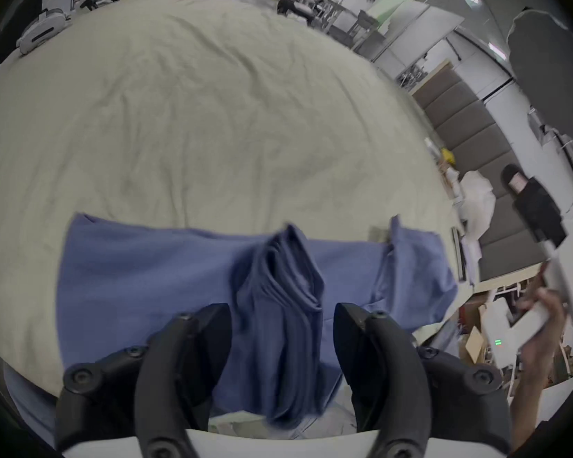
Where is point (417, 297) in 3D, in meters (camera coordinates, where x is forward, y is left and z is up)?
(0.214, -0.173, -0.093)

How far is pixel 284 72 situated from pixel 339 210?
0.890ft

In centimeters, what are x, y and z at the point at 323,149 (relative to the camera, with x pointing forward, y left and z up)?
(24.4, -5.0, 10.7)

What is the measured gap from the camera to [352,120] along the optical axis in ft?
1.04

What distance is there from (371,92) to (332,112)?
1.099 feet

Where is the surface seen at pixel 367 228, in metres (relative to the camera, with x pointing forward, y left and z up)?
(0.239, -0.104, 0.000)

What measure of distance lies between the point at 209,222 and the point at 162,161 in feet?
0.23

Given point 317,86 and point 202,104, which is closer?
point 202,104

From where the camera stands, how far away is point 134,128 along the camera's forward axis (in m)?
0.13

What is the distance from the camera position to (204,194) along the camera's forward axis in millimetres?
154

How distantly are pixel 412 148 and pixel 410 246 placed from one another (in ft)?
1.29

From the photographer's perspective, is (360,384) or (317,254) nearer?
(360,384)

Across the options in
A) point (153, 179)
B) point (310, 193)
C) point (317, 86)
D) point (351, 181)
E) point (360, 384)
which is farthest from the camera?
point (317, 86)

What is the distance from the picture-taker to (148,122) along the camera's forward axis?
0.14 metres

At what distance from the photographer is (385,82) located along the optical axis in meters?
0.65

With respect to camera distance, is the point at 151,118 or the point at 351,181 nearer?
the point at 151,118

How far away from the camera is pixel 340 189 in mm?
235

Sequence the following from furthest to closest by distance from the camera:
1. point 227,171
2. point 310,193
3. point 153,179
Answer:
1. point 310,193
2. point 227,171
3. point 153,179

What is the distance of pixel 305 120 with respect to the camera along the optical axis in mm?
248

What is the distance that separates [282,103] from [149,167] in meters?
0.20

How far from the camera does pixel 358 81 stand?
45.4 cm

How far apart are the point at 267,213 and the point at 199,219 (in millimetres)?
61

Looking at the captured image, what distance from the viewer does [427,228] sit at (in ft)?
1.12
